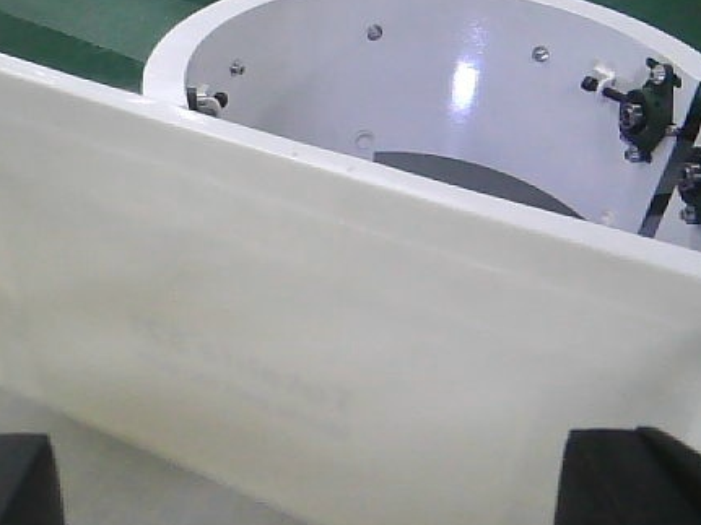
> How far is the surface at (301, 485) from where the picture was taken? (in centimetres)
40.7 cm.
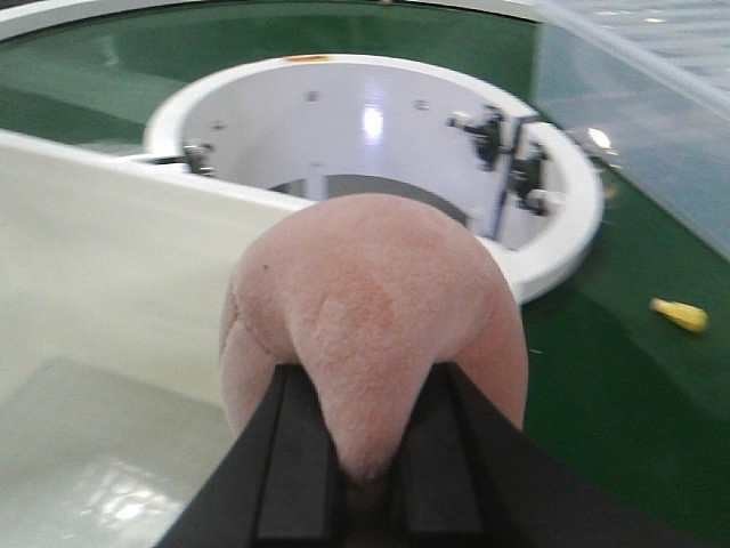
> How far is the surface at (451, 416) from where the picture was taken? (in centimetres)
9.4 cm.
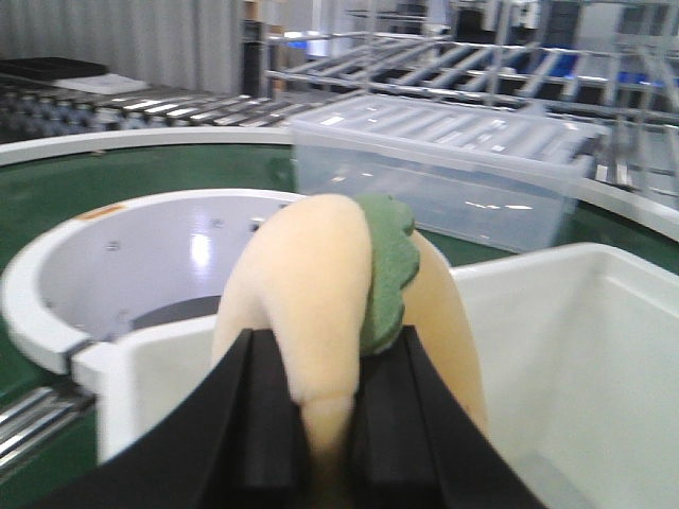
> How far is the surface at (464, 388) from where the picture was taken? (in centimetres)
15.7 cm.
